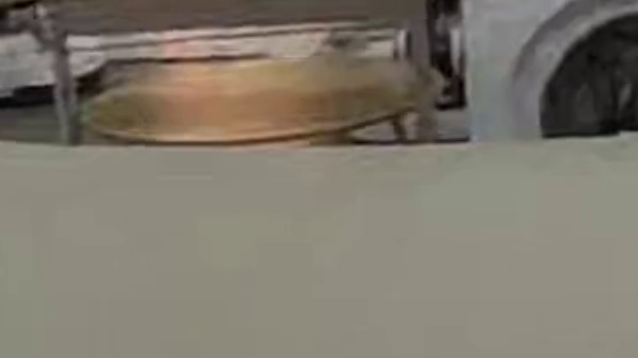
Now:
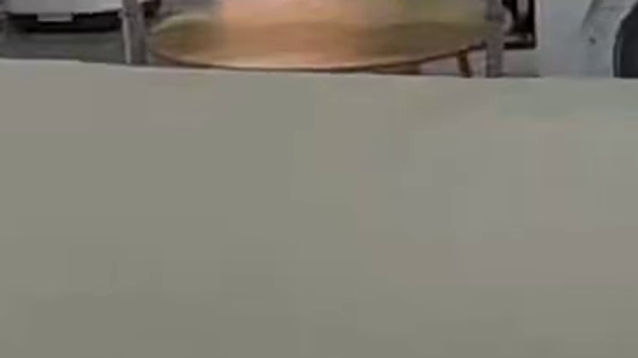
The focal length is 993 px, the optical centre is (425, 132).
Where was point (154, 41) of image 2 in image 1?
[90, 115]
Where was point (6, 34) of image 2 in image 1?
out of view
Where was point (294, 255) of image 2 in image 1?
[214, 329]
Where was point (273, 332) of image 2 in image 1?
out of view
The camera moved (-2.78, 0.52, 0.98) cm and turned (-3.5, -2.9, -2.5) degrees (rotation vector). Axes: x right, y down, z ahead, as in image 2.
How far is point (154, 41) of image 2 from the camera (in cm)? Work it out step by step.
Same point in image 1: (90, 115)
Lens distortion: too large to triangulate
Depth by eye ≈ 202.5 cm
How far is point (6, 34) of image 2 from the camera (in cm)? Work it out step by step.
Same point in image 1: out of view, so can't triangulate
Depth by eye ≈ 404.7 cm
